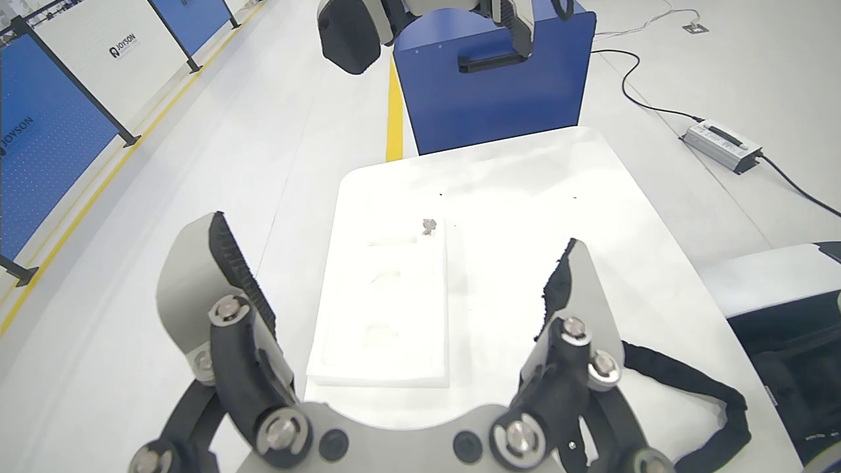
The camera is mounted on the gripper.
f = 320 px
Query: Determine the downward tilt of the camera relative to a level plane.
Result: About 50°.
